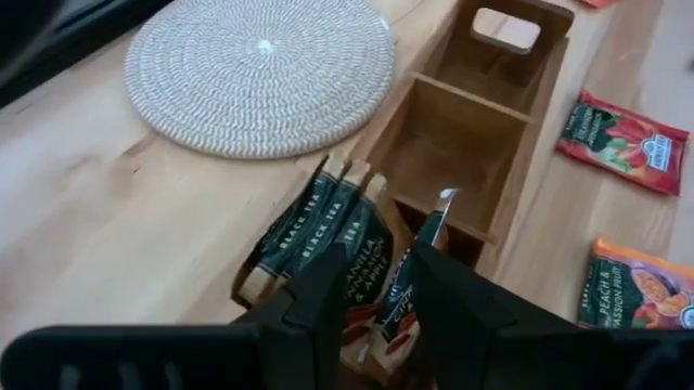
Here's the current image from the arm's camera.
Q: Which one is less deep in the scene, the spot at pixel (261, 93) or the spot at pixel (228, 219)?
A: The spot at pixel (228, 219).
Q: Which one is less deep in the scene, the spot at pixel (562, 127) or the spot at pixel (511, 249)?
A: The spot at pixel (511, 249).
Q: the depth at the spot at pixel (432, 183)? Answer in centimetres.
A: 21.1 cm.
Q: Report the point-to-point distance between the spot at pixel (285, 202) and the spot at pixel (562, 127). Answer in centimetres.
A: 19.7 cm.
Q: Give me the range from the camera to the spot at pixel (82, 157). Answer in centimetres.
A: 21.5 cm.
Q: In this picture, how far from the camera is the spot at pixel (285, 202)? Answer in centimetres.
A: 20.4 cm.
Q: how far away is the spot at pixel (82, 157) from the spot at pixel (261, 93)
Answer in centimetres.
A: 11.7 cm.
